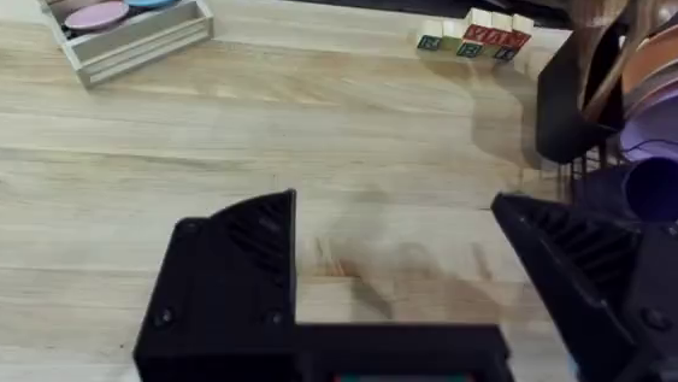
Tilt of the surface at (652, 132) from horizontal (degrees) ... 69
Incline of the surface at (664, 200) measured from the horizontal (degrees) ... 87
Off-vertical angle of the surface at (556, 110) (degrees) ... 1
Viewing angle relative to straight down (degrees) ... 25
